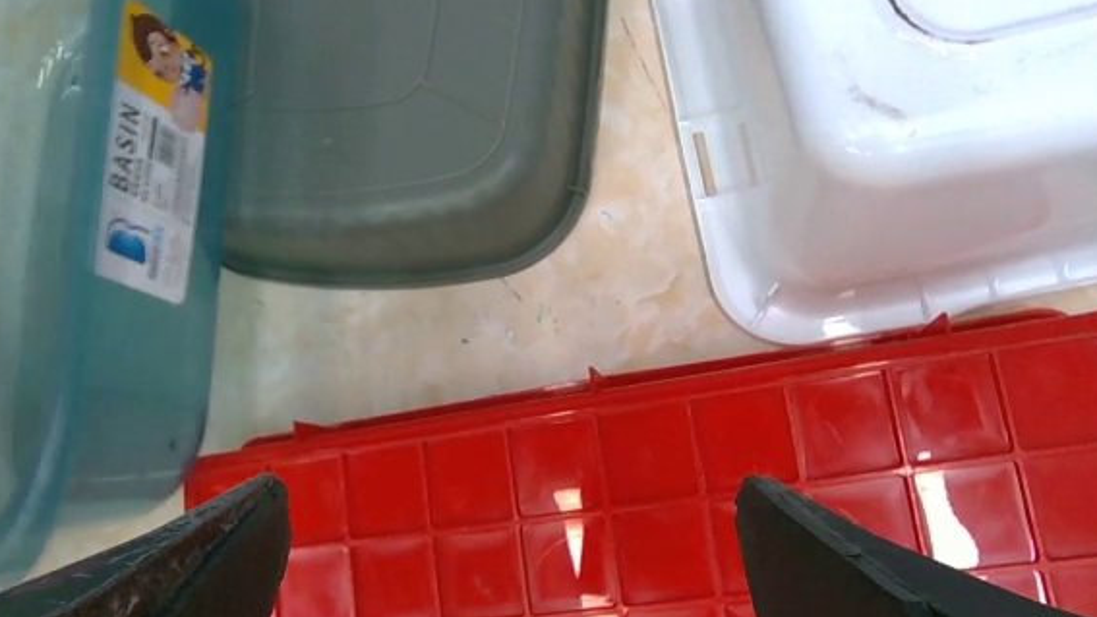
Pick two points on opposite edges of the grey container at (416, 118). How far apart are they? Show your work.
True span ≈ 19.4 cm
Opposite edges: (238, 103), (596, 103)
Span in pixels = 596 − 238 = 358 px
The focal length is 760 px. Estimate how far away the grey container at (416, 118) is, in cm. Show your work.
Distance from the camera = focal length × true span ÷ span in pixels = 760 × 19.4 ÷ 358 = 41.2 cm
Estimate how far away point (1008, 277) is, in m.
0.359
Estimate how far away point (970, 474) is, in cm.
28.1
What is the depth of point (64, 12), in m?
0.526
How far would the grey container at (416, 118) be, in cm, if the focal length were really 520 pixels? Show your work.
Distance from the camera = focal length × true span ÷ span in pixels = 520 × 19.4 ÷ 358 = 28.2 cm
